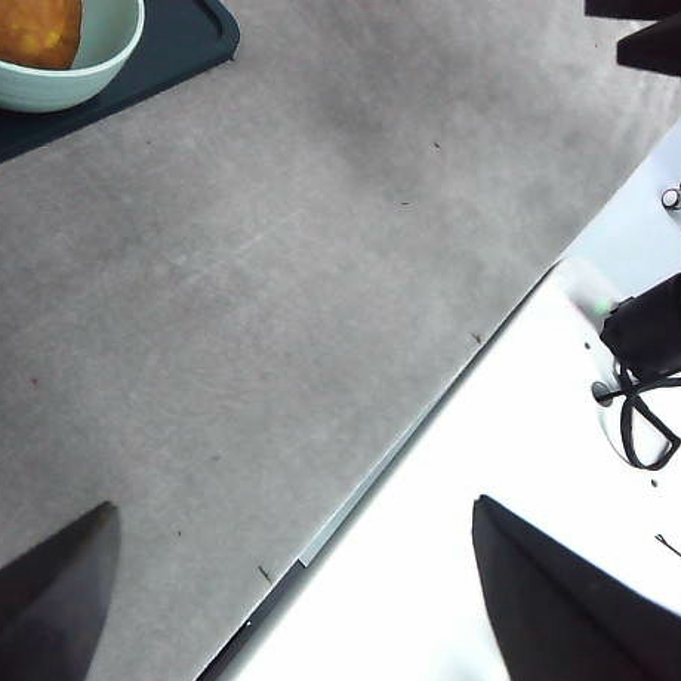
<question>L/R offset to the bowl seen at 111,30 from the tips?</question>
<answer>left: 0.101 meters</answer>
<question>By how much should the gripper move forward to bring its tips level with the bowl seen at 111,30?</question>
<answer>about 0.296 meters</answer>
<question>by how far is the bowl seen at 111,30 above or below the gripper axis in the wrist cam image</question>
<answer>up: 0.108 meters</answer>
